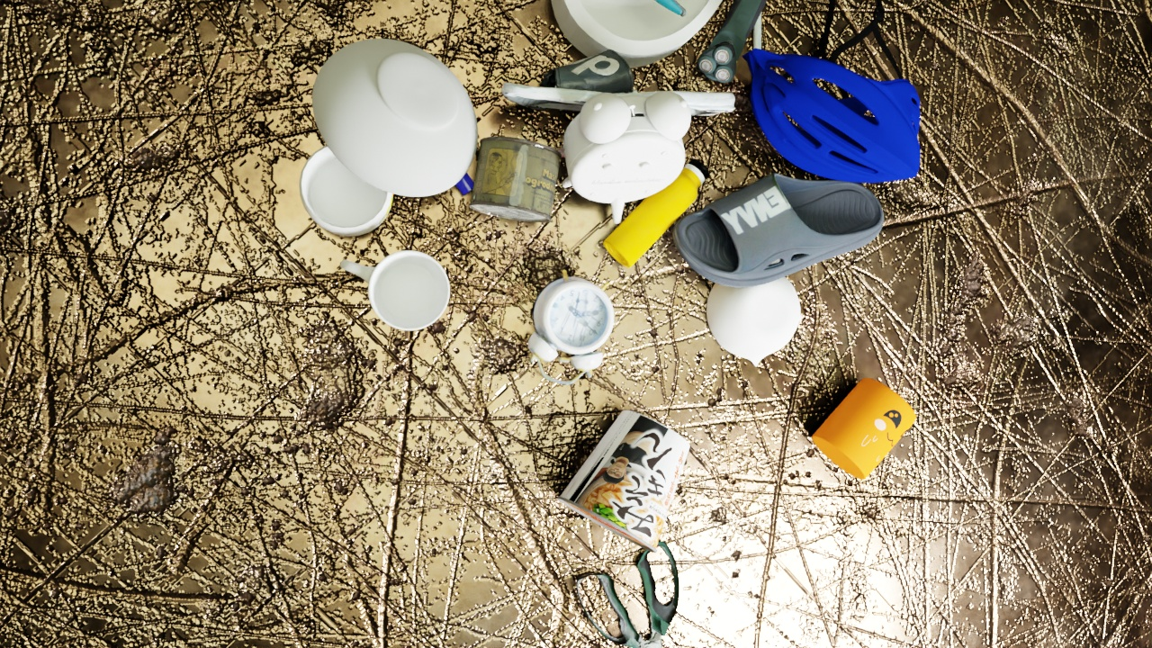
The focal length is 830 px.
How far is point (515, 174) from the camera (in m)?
0.85
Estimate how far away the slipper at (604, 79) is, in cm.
90.4
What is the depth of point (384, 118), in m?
0.81
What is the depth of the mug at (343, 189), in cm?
86.7
